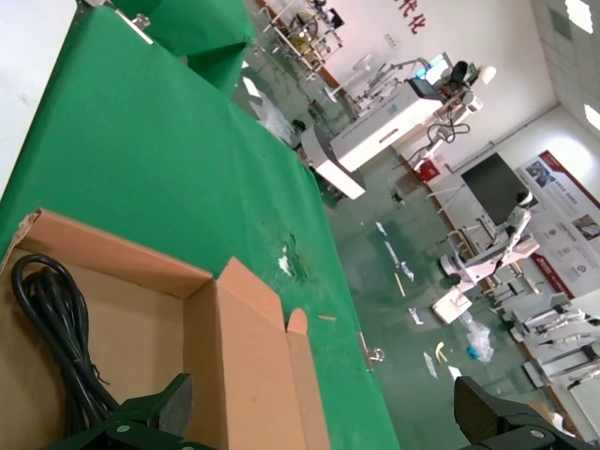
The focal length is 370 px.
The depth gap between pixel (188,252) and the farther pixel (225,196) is 0.14 metres.
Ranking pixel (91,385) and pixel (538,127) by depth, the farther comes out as pixel (538,127).
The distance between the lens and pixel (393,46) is 6.05 metres.
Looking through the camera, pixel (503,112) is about 7.05 metres away.
